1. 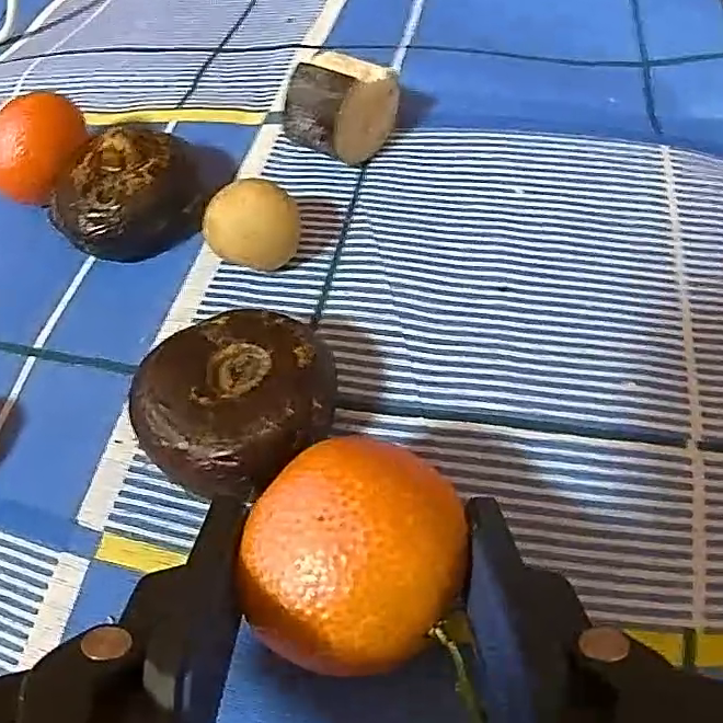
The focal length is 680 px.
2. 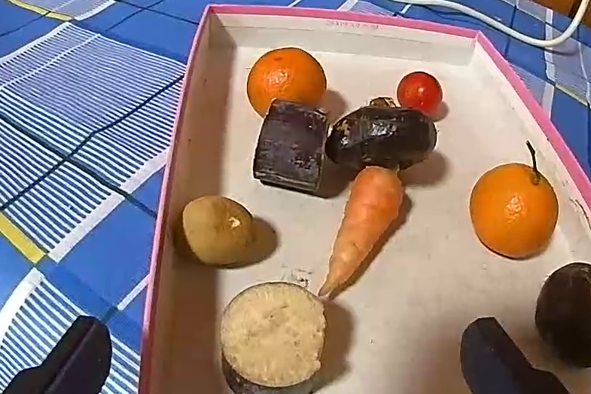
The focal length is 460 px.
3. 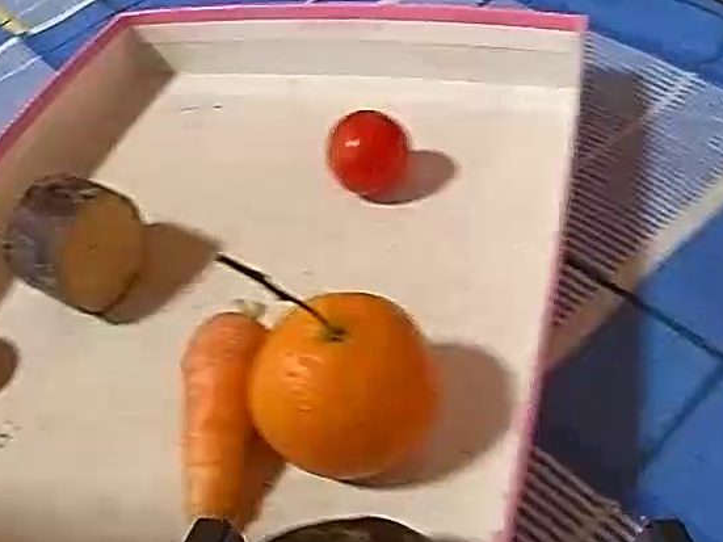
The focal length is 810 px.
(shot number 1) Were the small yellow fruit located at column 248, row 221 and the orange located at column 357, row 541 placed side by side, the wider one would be the orange.
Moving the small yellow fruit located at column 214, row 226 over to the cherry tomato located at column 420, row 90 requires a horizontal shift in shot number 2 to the right.
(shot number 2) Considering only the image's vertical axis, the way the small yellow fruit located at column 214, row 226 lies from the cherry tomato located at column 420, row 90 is down.
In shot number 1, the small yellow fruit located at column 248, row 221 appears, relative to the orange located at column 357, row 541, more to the left.
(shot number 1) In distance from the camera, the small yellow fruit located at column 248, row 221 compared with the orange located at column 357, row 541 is farther.
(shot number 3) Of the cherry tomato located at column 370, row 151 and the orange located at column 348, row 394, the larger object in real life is the orange.
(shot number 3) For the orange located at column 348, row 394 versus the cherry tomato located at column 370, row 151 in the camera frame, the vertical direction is down.
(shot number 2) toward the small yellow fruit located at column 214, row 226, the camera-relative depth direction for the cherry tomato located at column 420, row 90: closer
